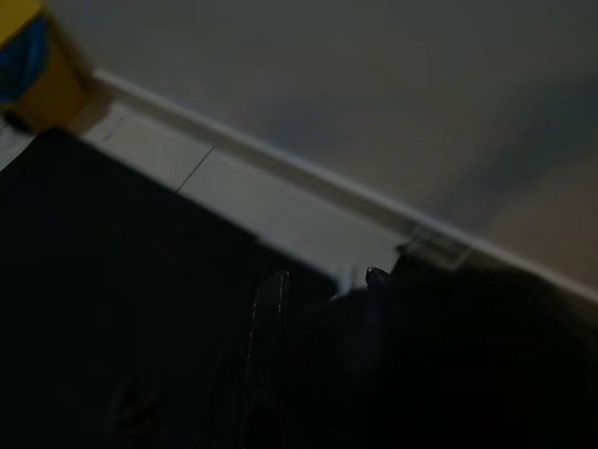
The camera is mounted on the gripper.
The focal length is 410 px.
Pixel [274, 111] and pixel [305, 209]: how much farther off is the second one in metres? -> 0.135 m
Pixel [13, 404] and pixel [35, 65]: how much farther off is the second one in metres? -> 0.153 m
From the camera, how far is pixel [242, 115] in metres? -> 0.858 m
